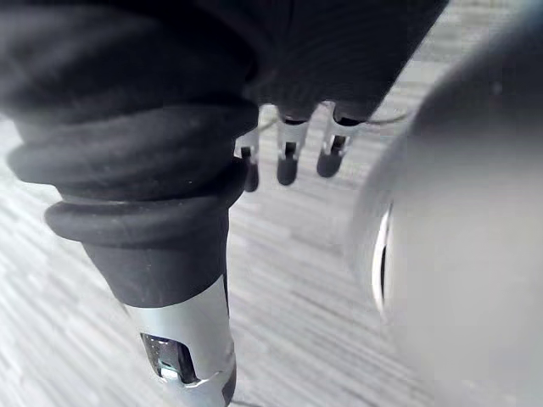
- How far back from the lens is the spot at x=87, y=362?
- 921 mm
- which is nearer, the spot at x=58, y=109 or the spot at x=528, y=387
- the spot at x=58, y=109
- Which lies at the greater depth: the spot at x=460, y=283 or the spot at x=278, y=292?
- the spot at x=278, y=292
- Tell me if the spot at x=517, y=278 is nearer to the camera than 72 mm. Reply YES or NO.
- NO
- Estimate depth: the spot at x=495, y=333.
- 158 mm
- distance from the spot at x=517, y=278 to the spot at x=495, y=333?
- 39 mm
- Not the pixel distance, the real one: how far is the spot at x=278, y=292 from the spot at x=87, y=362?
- 790 mm
